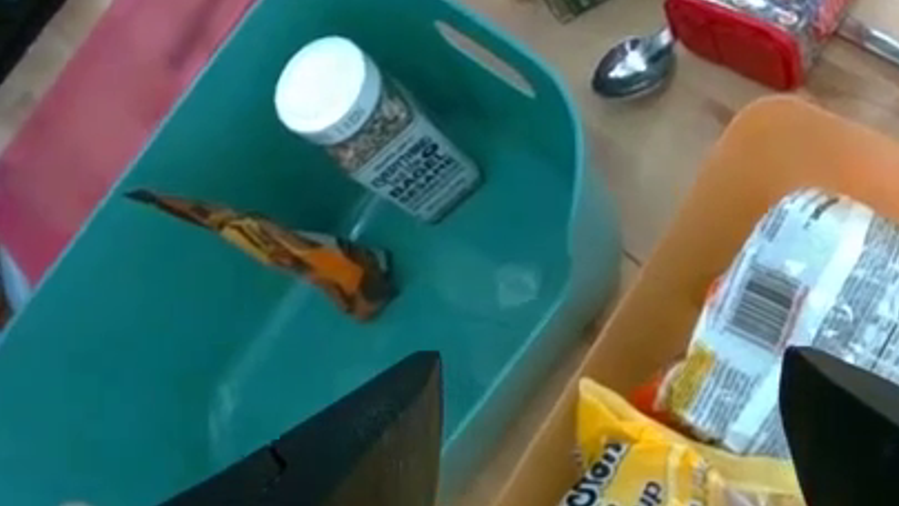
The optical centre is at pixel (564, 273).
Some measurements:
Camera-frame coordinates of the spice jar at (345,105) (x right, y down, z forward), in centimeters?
-8.6, -6.5, 29.1
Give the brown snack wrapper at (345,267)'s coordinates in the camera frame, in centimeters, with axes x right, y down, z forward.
-10.0, 0.0, 33.7
